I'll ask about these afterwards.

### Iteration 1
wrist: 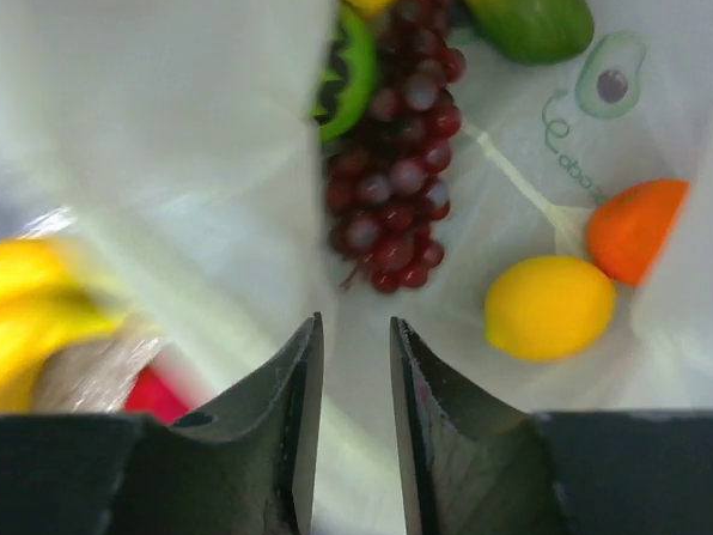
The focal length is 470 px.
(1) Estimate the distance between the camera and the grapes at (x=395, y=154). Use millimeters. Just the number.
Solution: 270

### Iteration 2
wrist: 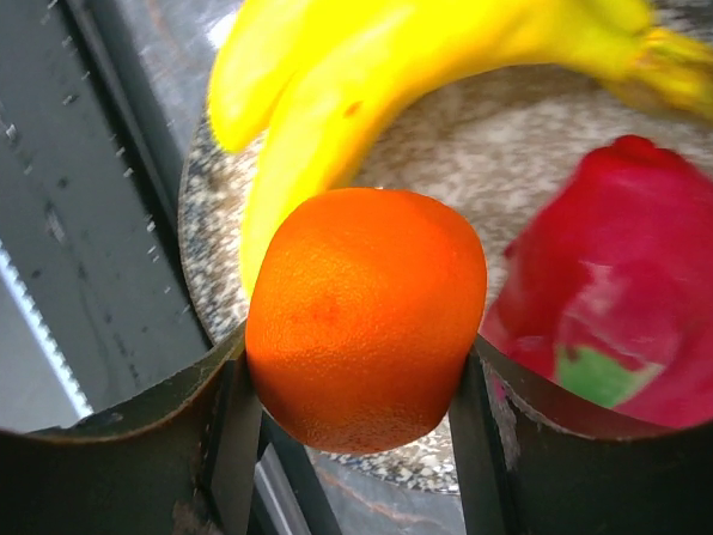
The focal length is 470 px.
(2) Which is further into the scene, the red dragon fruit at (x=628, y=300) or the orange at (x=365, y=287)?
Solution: red dragon fruit
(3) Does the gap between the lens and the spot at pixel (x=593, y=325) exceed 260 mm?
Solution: no
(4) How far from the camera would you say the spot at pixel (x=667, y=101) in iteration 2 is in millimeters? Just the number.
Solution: 146
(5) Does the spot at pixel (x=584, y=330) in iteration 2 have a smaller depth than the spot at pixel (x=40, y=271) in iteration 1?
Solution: yes
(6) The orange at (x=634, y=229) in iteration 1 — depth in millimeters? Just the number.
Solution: 287
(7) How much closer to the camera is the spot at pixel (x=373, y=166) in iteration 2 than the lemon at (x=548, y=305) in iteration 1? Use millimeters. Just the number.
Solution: 71
